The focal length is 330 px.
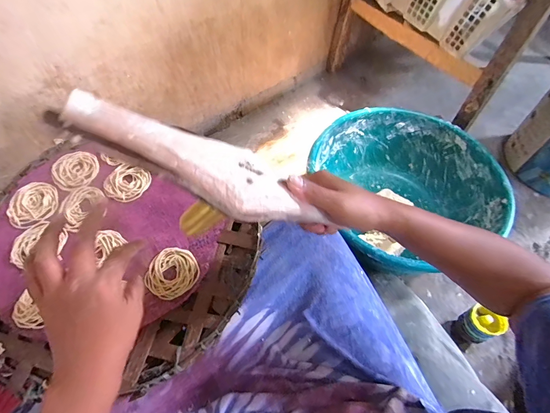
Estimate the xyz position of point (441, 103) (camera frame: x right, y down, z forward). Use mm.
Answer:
(597, -371, 1171)

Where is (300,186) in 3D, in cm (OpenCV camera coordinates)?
(2.4, -1.9, 31.9)

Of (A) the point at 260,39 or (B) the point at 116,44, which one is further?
(A) the point at 260,39

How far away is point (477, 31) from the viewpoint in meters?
0.734

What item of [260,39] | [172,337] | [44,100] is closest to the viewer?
[172,337]

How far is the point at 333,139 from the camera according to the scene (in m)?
0.827

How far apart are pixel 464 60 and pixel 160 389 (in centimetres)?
95.6

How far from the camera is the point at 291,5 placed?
0.882 m

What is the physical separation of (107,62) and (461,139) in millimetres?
816

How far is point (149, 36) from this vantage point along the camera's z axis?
679 millimetres

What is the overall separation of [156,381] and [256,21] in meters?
0.809

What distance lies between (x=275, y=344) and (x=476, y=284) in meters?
0.299

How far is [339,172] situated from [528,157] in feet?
1.788

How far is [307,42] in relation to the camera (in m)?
1.008

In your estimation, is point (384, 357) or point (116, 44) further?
point (116, 44)

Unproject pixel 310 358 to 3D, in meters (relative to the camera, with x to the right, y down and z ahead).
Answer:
(0.053, 0.226, 0.485)

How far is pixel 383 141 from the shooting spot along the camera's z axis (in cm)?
90.2

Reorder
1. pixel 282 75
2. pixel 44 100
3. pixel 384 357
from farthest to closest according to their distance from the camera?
pixel 282 75 → pixel 44 100 → pixel 384 357

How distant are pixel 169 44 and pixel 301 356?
683 mm

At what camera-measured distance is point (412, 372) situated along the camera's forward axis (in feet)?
1.631

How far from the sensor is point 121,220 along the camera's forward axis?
50.2 centimetres

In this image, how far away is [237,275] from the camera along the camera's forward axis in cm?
46.3

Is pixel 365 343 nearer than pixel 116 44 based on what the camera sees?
Yes
